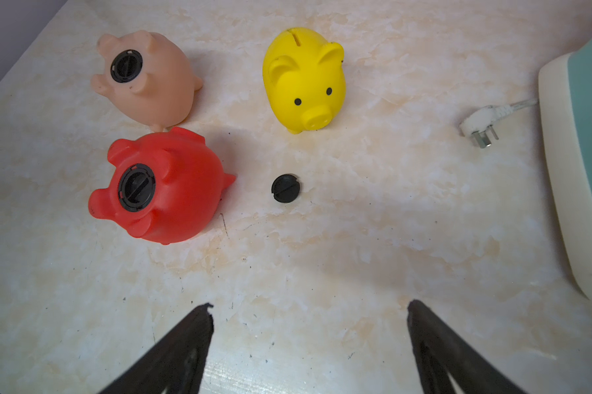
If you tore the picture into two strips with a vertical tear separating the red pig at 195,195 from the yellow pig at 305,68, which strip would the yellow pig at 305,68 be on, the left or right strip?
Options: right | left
right

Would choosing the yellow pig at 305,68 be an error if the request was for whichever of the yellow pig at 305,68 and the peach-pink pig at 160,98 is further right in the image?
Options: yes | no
no

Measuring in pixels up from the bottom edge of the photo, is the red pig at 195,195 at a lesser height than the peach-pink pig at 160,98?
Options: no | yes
yes

